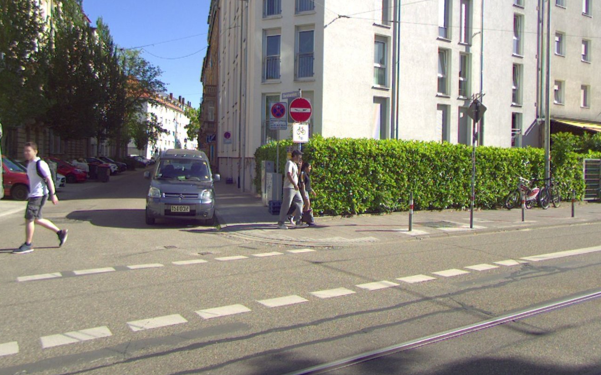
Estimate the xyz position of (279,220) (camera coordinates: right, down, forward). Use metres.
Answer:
(-0.50, 0.73, 10.76)

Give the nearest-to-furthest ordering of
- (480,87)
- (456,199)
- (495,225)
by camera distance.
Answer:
(495,225) → (456,199) → (480,87)

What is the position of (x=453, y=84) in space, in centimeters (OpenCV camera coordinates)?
(768, -503, 2374)

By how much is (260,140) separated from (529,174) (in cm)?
1044

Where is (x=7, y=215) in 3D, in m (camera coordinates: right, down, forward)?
(-7.91, 0.74, 11.86)

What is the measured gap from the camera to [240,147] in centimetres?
2116

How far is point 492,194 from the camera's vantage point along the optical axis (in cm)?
1583

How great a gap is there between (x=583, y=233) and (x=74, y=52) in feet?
93.1

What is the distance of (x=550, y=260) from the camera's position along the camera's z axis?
7368 mm

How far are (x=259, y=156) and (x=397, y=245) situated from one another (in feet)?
33.5

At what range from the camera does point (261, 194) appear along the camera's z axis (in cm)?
1538

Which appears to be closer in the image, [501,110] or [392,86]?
[392,86]

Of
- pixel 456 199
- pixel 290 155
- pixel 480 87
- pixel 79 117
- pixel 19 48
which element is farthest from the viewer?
pixel 79 117

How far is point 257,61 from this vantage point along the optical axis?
19.7m

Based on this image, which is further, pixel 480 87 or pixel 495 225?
pixel 480 87

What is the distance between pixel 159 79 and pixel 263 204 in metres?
42.4

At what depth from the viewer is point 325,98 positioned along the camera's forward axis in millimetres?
19001

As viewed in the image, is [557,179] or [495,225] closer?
[495,225]

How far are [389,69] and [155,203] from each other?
1426 cm

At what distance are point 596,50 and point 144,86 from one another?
1633 inches

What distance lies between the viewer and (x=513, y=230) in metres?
11.0

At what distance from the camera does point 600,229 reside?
1140cm

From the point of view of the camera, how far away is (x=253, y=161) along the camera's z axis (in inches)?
778
